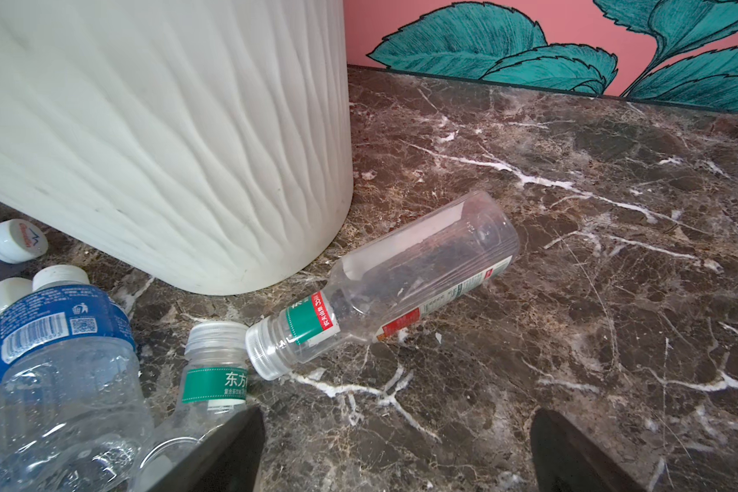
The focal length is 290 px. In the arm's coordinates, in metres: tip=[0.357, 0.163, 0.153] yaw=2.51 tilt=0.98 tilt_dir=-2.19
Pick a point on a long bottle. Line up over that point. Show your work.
Long bottle: pixel (411, 271)
Where the gripper would land: (394, 431)
Offset right in the image ≈ 0.012 m
Offset up in the image ≈ 0.093 m
Image right, in the arm's axes = (cos(yaw), sin(yaw)) = (cos(2.51), sin(2.51)) = (-0.807, 0.590)
Image up, in the arm's axes = (-sin(yaw), cos(yaw)) = (-0.590, -0.807)
Move = offset right · image right + offset up · image up = 0.012 · (-0.807, 0.590) + 0.093 · (-0.590, -0.807) = (-0.065, -0.068) m
Target = tip + move = (0.357, 0.163) + (-0.065, -0.068) = (0.292, 0.095) m
Distance to move = √((-0.065)² + (-0.068)²) = 0.094 m
Already lined up (within 0.02 m)? 0.094 ≥ 0.02, so no
